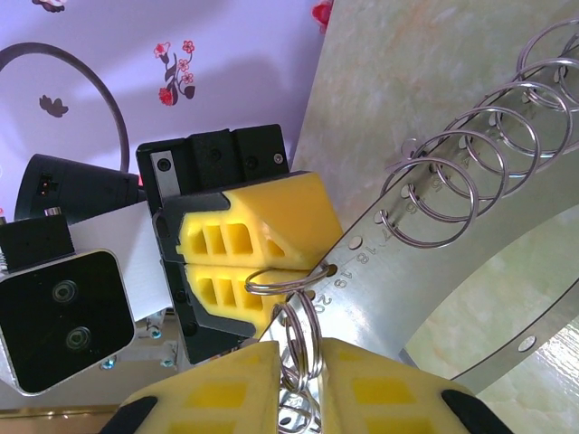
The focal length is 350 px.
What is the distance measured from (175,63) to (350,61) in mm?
322

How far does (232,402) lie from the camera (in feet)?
0.209

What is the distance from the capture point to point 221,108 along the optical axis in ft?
2.167

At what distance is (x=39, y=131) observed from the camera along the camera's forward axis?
0.565 metres

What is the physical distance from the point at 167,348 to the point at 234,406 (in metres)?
1.472

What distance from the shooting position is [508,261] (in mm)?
219

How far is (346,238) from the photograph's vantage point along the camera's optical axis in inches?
4.00

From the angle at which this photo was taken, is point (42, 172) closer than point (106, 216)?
No

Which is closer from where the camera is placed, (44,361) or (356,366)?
(356,366)

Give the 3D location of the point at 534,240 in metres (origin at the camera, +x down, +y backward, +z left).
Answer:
(0.014, -0.205, -0.143)

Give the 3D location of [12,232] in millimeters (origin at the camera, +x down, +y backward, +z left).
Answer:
(5, -121, 97)

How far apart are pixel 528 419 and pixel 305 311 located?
18.5 cm

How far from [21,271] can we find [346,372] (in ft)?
0.367

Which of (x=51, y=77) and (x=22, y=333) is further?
(x=51, y=77)

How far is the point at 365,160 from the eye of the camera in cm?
39.8

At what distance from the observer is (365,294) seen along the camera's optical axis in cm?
10.9

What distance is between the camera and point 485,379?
0.729ft
